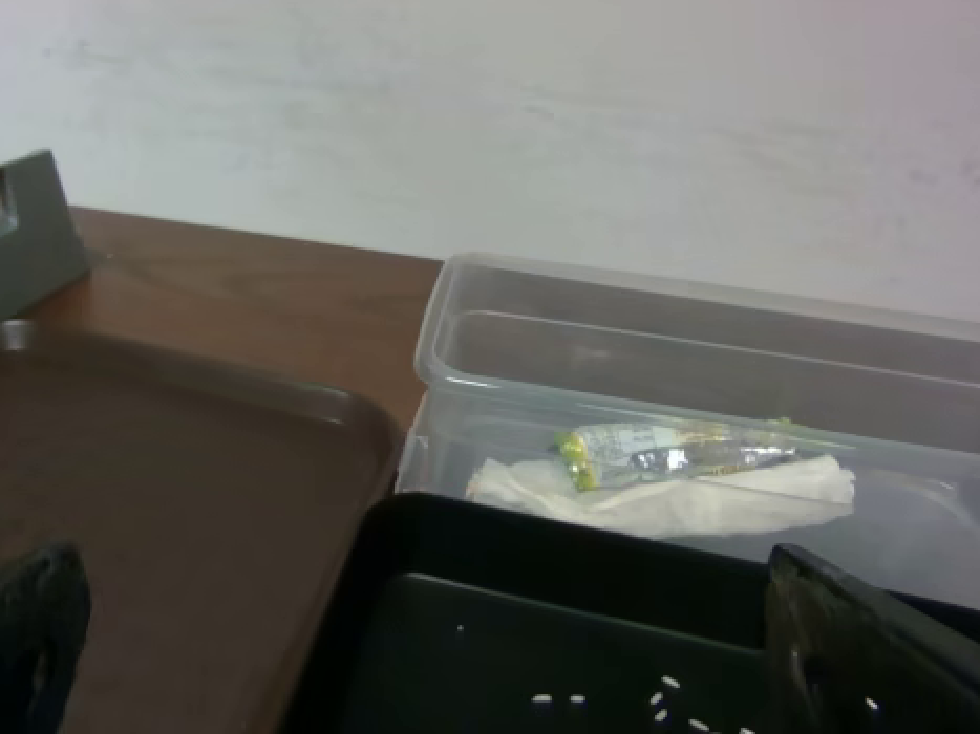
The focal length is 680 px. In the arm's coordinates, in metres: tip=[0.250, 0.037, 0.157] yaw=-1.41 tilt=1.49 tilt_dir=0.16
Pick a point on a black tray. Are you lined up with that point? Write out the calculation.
Black tray: pixel (519, 621)
Where the gripper would land if lowered vertically: below the picture
Gap right in the picture ≈ 0.052 m
Gap up in the picture ≈ 0.134 m
Picture right, in the arm's axes = (cos(yaw), sin(yaw)) = (cos(-1.41), sin(-1.41)) = (0.160, -0.987)
Picture up, in the arm's axes = (-sin(yaw), cos(yaw)) = (0.987, 0.160)
Move = gap right × picture right + gap up × picture up = 0.052 × (0.160, -0.987) + 0.134 × (0.987, 0.160) = (0.141, -0.030) m
Target = tip + move = (0.250, 0.037) + (0.141, -0.030) = (0.391, 0.007) m
Length of the move = √(0.141² + (-0.030)²) = 0.144 m
Lined up (within 0.02 m)? 0.144 ≥ 0.02, so no
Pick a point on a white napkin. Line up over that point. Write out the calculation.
White napkin: pixel (785, 495)
Where the gripper would land if lowered vertically: below the picture
Gap right in the picture ≈ 0.191 m
Gap up in the picture ≈ 0.197 m
Picture right, in the arm's axes = (cos(yaw), sin(yaw)) = (cos(-1.41), sin(-1.41)) = (0.160, -0.987)
Picture up, in the arm's axes = (-sin(yaw), cos(yaw)) = (0.987, 0.160)
Move = gap right × picture right + gap up × picture up = 0.191 × (0.160, -0.987) + 0.197 × (0.987, 0.160) = (0.225, -0.157) m
Target = tip + move = (0.250, 0.037) + (0.225, -0.157) = (0.475, -0.120) m
Length of the move = √(0.225² + (-0.157)²) = 0.274 m
Lined up before moving (within 0.02 m)? 0.274 ≥ 0.02, so no
